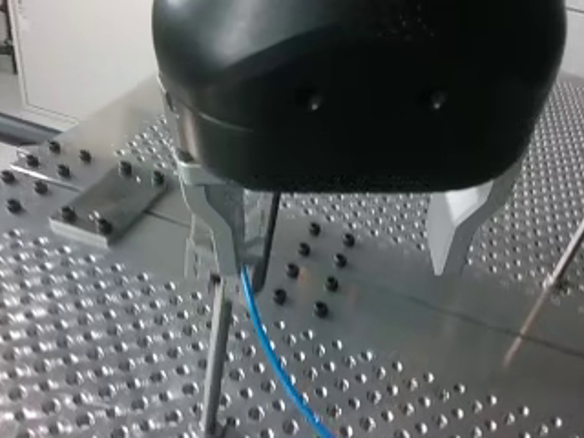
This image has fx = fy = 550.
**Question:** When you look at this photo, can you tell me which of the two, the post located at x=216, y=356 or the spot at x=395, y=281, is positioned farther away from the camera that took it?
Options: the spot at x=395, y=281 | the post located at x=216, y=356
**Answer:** the spot at x=395, y=281

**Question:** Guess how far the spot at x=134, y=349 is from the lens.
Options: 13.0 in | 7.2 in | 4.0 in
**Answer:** 13.0 in

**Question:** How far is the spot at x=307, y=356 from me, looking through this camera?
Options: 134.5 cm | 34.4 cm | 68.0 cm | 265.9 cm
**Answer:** 34.4 cm

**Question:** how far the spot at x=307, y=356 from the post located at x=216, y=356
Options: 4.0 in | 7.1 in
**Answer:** 4.0 in

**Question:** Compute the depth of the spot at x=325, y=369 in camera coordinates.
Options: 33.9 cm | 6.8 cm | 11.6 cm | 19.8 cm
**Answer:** 33.9 cm

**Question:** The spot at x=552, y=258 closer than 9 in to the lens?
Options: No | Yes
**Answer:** No

